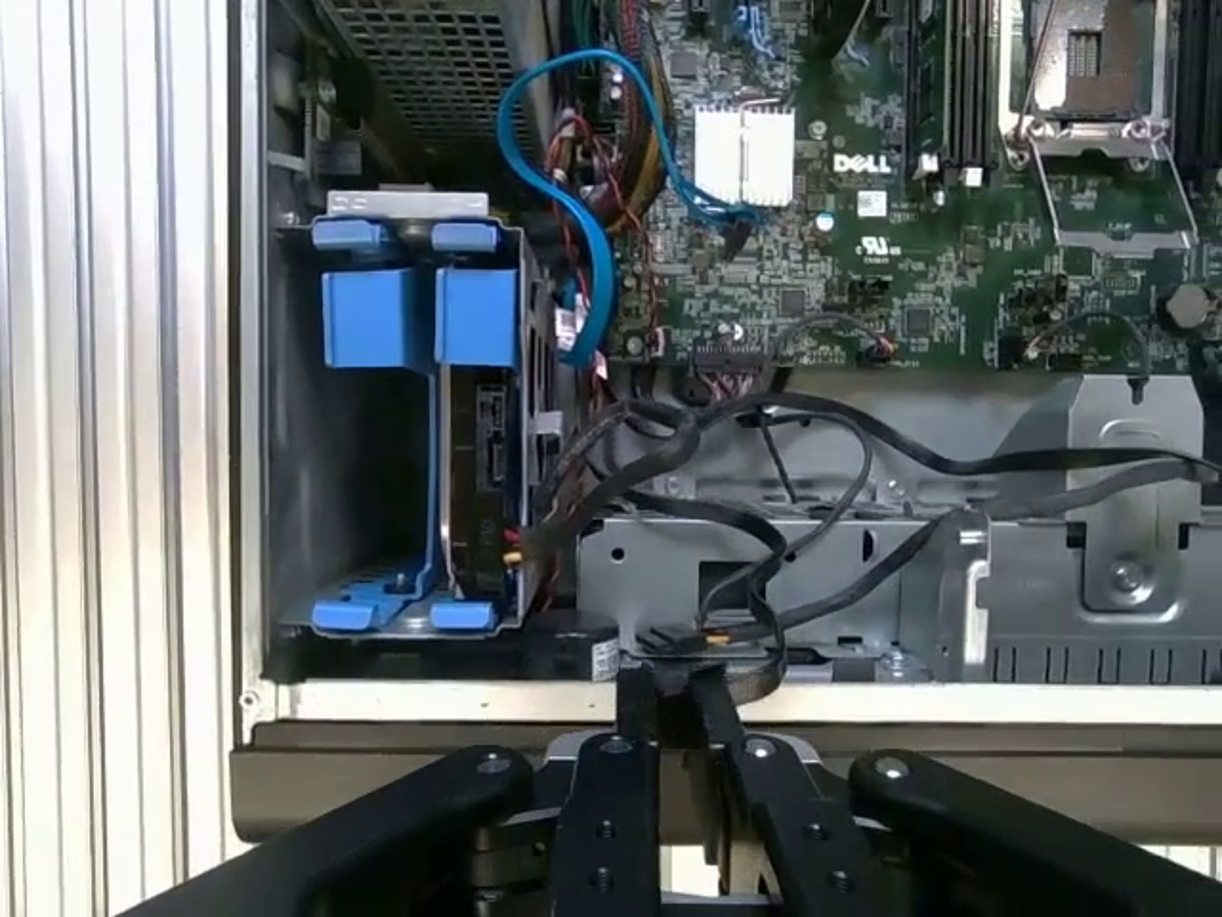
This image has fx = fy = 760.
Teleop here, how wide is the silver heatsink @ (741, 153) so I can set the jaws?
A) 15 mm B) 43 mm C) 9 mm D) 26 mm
B
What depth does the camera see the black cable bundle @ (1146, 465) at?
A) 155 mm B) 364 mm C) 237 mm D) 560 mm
C
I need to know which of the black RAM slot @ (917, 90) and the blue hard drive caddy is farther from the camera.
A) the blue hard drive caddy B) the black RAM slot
B
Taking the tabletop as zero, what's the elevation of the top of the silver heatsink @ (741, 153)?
28 mm.
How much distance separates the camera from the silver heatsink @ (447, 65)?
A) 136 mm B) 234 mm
B
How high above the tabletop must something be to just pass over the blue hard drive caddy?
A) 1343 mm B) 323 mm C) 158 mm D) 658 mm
C
